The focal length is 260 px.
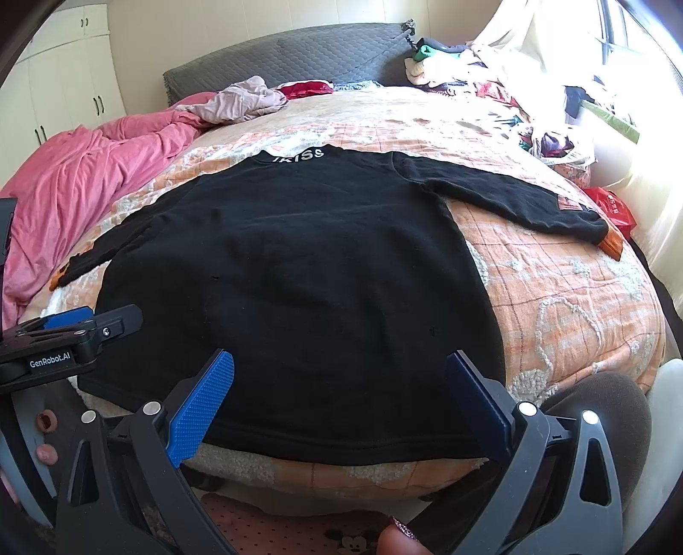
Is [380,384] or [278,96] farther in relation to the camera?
[278,96]

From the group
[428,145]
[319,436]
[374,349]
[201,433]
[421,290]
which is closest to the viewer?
[201,433]

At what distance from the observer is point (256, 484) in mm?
153

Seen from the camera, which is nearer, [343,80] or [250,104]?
[250,104]

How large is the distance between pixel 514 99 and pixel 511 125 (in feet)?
0.65

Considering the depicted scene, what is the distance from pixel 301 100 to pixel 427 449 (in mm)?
1656

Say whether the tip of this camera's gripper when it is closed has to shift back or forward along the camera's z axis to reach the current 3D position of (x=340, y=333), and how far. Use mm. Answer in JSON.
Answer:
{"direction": "forward", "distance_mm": 59}

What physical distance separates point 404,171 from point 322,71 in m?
1.91

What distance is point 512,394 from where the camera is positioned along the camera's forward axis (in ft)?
0.49

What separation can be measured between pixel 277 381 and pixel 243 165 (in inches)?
15.98

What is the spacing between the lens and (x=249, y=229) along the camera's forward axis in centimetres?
27.3

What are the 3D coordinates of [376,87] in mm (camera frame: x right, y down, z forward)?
(265, -1376, 1489)

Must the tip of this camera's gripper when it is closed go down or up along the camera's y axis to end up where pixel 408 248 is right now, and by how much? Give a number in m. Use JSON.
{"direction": "up", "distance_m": 0.065}

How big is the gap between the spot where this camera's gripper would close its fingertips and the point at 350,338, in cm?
5.7

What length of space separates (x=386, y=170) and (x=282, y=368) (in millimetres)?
313

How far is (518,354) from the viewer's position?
0.526ft

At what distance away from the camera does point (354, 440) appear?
148 millimetres

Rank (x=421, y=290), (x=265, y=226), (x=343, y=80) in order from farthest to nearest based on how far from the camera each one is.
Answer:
(x=343, y=80) > (x=265, y=226) > (x=421, y=290)

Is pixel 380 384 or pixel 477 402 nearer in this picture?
pixel 477 402

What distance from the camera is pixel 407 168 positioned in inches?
13.96

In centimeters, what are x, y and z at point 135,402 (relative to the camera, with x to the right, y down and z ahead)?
(-18.9, 11.4, 16.7)

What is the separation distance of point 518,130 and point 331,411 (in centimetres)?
174.6

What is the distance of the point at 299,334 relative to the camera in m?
0.19

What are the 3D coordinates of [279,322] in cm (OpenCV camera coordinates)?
(-4.6, 3.2, 19.7)

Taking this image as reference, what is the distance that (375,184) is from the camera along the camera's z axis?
336mm

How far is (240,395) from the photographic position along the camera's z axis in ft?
0.54

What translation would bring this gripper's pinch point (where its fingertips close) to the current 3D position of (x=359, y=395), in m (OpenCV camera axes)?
(0.012, 0.040, 0.032)
